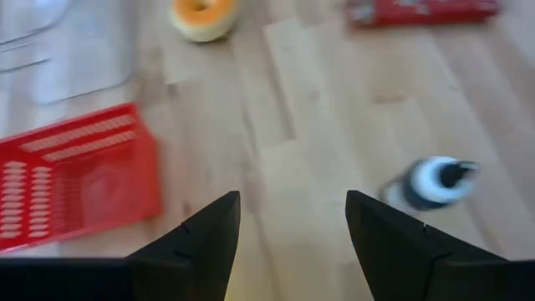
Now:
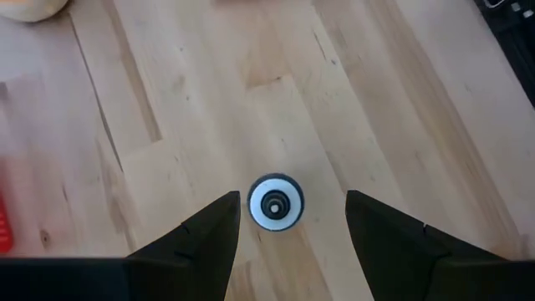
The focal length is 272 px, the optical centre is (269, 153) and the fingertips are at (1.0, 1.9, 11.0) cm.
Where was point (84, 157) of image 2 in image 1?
[228, 147]
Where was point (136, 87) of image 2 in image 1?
[278, 95]
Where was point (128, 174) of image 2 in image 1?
[264, 164]
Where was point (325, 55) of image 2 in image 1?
[445, 83]
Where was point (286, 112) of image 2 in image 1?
[408, 127]
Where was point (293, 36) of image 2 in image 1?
[416, 65]
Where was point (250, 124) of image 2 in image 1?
[375, 134]
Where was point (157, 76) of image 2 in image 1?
[296, 88]
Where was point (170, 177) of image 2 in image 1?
[300, 171]
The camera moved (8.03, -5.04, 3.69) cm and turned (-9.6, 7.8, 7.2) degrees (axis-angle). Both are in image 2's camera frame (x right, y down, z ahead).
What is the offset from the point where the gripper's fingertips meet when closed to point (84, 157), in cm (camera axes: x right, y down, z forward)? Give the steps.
In image 1: (228, 147)
Lens distortion: small
With the camera's turn undone = (228, 147) rotated by (9.6, -7.8, -7.2) degrees = (185, 108)
Shift in x = 185 − 84 = 101 px
Pixels from centre = 185 − 269 = -84 px
Depth = (focal length × move right − pixels from centre × move ahead) ÷ shift = (272 × 8.03 − (-84) × 3.69) ÷ 101 = (2184.16 − (-309.96)) ÷ 101 = 2494.12 ÷ 101 = 24.7 cm
Right of the camera ≈ -17.1 cm
Down from the camera ≈ 0.4 cm
From the fingertips = (right, down, depth) − fingertips = (-17.1, 0.4, 24.7) − (1.0, 1.9, 11.0) = (-18.1, -1.5, 13.7) cm
Would closing now pinch that exact spot? no
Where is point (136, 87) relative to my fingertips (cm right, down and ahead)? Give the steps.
In image 1: (278, 95)
Lens distortion: small
With the camera's turn undone = (278, 95) rotated by (9.6, -7.8, -7.2) degrees = (230, 46)
Shift in x = 230 − 136 = 94 px
Pixels from centre = 230 − 269 = -39 px
Depth = (focal length × move right − pixels from centre × move ahead) ÷ shift = (272 × 8.03 − (-39) × 3.69) ÷ 94 = (2184.16 − (-143.91)) ÷ 94 = 2328.07 ÷ 94 = 24.8 cm
Right of the camera = (x − centre x) × depth ÷ focal length = (136 − 269) × 24.8 ÷ 272 = -12.1 cm
Down from the camera = (y − centre y) × depth ÷ focal length = (87 − 153) × 24.8 ÷ 272 = -6.0 cm
From the fingertips = (right, down, depth) − fingertips = (-12.1, -6.0, 24.8) − (1.0, 1.9, 11.0) = (-13.1, -7.9, 13.8) cm
Would closing now pinch that exact spot? no
